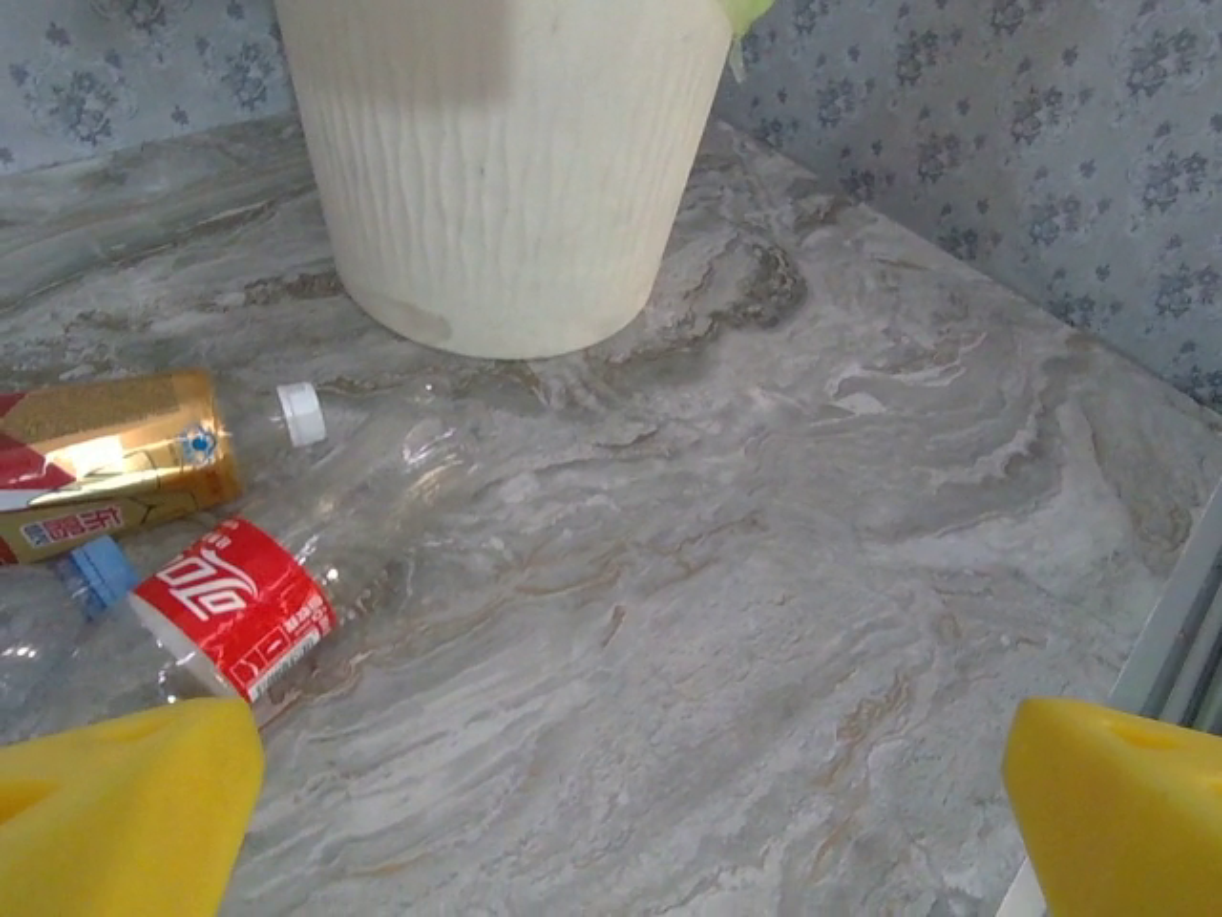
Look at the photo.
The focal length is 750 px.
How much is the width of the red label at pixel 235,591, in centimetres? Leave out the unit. 5.9
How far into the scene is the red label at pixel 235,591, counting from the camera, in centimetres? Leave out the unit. 27.4
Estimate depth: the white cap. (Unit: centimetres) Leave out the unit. 35.5
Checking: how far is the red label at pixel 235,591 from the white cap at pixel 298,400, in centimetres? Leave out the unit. 11.2
